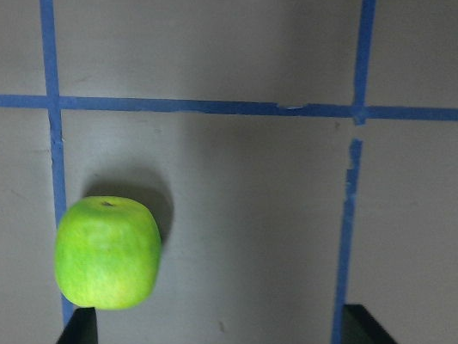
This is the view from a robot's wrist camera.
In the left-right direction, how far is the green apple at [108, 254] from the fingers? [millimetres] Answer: left 63 mm
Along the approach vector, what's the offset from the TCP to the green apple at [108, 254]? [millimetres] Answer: 99 mm
